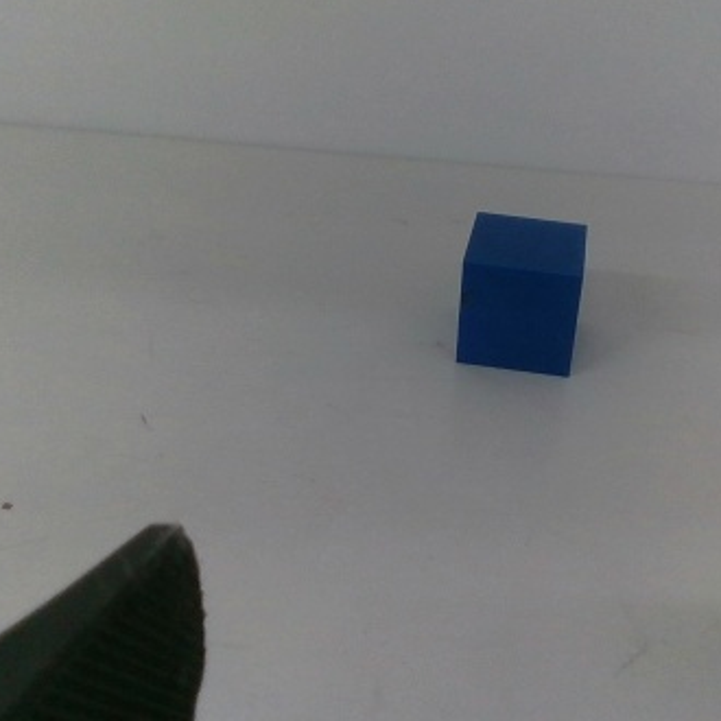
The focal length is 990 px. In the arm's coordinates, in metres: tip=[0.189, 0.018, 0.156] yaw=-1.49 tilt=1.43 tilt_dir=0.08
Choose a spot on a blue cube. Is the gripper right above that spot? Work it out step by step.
Blue cube: pixel (523, 293)
Going straight down, the gripper lands: below the image
Offset right in the image: about 0.027 m
Offset up in the image: about 0.288 m
Image right, in the arm's axes = (cos(yaw), sin(yaw)) = (cos(-1.49), sin(-1.49)) = (0.081, -0.997)
Image up, in the arm's axes = (-sin(yaw), cos(yaw)) = (0.997, 0.081)
Move = offset right * image right + offset up * image up = 0.027 * (0.081, -0.997) + 0.288 * (0.997, 0.081) = (0.289, -0.004) m
New position = tip + move = (0.189, 0.018) + (0.289, -0.004) = (0.478, 0.014) m
Distance to move = sqrt(0.289^2 + (-0.004)^2) = 0.289 m
Lined up (within 0.02 m)? 0.289 >= 0.02, so no
